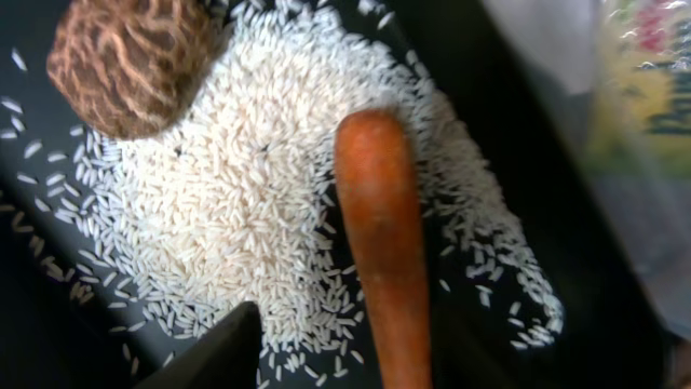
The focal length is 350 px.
<question>Horizontally, does moving the gripper right lead toward the dark serving tray @ (608, 352)? Yes or no?</question>
<answer>Yes.</answer>
<question>Is the axis the gripper points along more than 50 mm away from the carrot? Yes or no?</question>
<answer>No.</answer>
<question>In image coordinates, must the carrot move up or down to reach the dark serving tray @ (608, 352)?</question>
<answer>Down.</answer>
